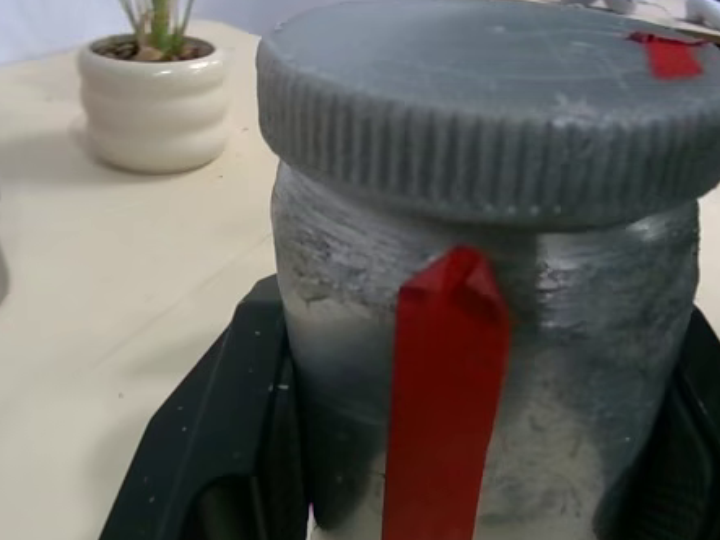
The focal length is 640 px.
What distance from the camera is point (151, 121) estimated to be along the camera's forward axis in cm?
43.5

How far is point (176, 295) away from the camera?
0.35m

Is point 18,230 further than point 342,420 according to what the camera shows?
Yes

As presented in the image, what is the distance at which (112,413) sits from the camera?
10.83 inches

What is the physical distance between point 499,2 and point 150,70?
1.250ft

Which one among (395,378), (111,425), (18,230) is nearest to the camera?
(395,378)

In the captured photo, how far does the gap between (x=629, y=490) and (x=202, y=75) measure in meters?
0.42

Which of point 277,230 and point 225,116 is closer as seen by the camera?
point 277,230

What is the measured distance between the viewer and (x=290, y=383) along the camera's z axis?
0.07 m

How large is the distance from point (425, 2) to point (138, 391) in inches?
9.67

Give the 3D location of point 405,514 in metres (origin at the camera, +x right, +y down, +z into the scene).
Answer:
(0.005, 0.024, 0.064)

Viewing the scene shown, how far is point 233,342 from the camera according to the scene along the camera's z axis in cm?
7.2

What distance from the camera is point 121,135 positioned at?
44.0 cm

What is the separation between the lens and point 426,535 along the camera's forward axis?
6.5cm

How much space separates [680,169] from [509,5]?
0.04 meters

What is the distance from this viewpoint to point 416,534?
65 mm

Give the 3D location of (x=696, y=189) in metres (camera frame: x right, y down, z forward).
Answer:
(0.030, -0.007, 0.056)

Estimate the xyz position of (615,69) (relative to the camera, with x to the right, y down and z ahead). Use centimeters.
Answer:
(2.5, -2.0, 6.0)

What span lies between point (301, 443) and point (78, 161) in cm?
46.4

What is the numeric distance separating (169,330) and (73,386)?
5.2 centimetres

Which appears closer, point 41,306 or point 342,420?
point 342,420

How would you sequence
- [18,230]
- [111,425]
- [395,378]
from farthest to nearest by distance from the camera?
1. [18,230]
2. [111,425]
3. [395,378]

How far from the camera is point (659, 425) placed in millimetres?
67
